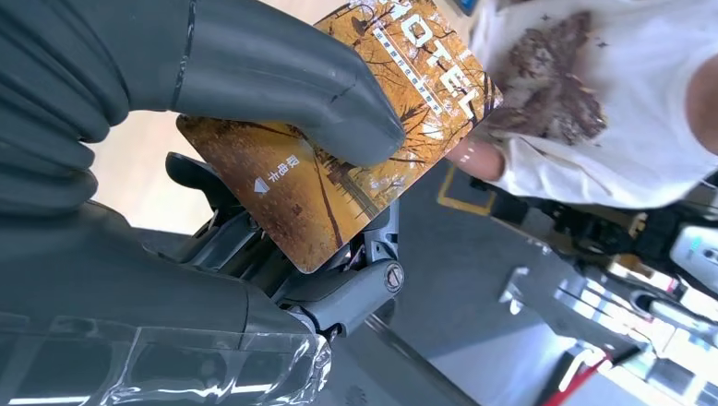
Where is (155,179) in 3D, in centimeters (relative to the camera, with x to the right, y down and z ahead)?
(-17.3, -2.0, 34.2)

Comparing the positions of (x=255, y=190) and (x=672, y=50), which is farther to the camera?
(x=672, y=50)

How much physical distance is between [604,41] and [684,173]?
0.852 feet

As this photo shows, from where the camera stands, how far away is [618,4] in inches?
25.71

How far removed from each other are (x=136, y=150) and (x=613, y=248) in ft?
6.542

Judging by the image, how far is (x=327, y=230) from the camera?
0.122 metres

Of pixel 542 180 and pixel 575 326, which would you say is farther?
pixel 575 326

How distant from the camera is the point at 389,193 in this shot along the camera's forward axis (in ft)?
0.408

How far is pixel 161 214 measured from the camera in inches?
14.04

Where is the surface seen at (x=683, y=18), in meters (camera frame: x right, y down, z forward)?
(0.519, -0.295, 0.614)

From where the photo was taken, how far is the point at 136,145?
1.056 feet

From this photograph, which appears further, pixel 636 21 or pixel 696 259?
pixel 696 259

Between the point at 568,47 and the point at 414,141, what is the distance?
72.7 centimetres

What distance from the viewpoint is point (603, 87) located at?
2.229ft

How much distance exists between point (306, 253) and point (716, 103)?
745mm

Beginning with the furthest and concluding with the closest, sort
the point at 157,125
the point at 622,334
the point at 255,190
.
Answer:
the point at 622,334 > the point at 157,125 > the point at 255,190

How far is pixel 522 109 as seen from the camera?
76.2cm

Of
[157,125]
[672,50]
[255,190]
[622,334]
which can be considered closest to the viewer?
[255,190]

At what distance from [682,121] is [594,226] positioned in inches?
53.37

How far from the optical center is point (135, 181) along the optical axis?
1.089 feet

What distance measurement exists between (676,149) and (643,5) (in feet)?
0.801

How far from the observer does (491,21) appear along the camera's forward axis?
77.3 cm

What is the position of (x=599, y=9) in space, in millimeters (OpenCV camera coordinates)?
(416, -334, 668)
